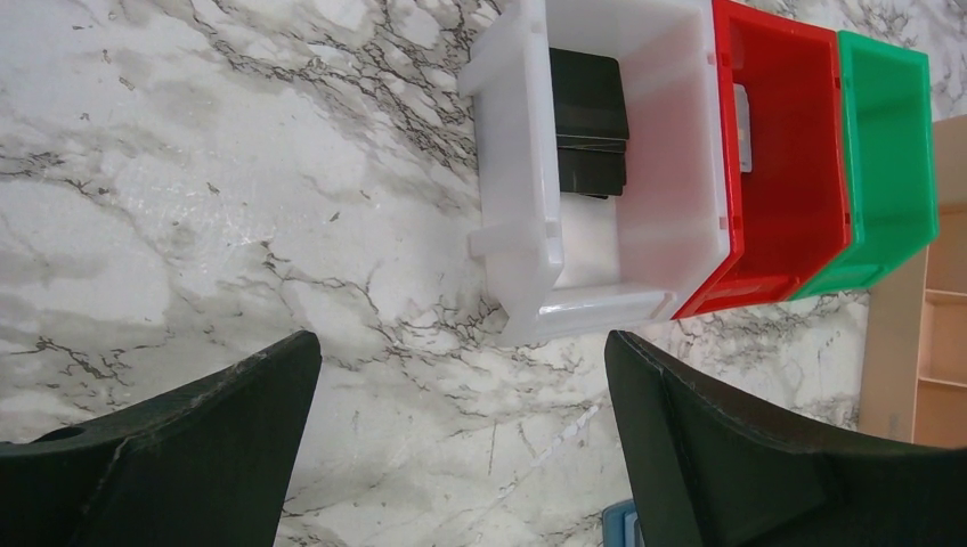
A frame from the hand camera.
fingers to the white bin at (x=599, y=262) forward along the approach axis	134mm
sideways move to the white bin	81mm to the right
